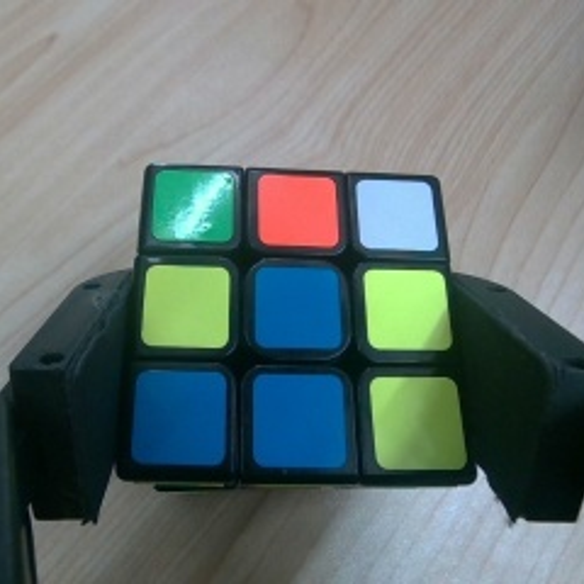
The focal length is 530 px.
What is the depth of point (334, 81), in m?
0.186
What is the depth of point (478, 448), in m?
0.083
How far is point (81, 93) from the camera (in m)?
0.182
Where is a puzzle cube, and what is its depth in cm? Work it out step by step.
Location: (290, 327)
Edges: (135, 327), (453, 327)
Size in pixels = 453 − 135 = 318 px
True size ≈ 5.3 cm
Depth = focal length × true size / size in pixels = 530 × 5.3 / 318 = 8.8 cm
